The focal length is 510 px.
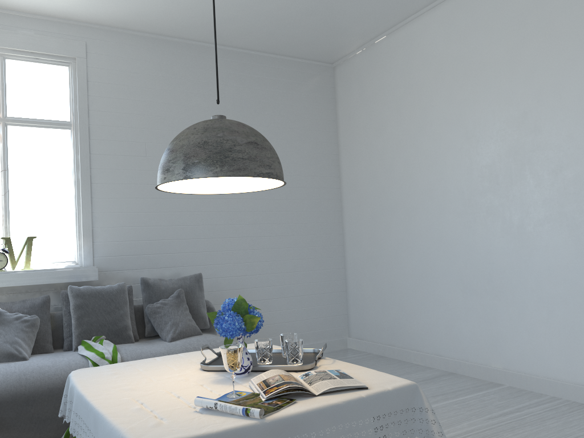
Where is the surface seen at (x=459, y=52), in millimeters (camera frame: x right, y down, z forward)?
(1598, -1675, 4829)

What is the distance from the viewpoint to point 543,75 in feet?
13.4

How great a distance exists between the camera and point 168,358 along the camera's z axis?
111 inches

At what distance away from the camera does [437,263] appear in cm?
514

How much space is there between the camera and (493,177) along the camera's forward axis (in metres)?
4.53

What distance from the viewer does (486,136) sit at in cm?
459

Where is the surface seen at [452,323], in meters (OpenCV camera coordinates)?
(1.58, 0.93, 4.98)

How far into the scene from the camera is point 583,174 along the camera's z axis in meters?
3.83

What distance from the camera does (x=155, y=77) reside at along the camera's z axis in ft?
17.9

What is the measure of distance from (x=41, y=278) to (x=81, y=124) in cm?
158

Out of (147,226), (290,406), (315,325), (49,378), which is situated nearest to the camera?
(290,406)

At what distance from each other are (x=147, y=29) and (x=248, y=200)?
2.12 metres

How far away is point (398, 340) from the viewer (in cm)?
566

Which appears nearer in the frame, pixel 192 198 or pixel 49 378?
pixel 49 378

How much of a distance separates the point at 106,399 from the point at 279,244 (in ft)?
13.4

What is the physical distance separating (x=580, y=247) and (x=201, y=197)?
3696mm

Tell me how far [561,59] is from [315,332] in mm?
3921

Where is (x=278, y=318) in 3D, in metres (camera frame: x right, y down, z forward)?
(-0.17, 1.07, 6.00)

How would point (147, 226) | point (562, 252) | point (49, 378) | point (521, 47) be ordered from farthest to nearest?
1. point (147, 226)
2. point (521, 47)
3. point (562, 252)
4. point (49, 378)

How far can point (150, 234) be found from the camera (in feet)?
17.4

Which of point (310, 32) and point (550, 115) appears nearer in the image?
point (550, 115)

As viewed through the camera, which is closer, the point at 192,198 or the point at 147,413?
the point at 147,413

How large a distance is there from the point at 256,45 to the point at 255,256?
2454 millimetres
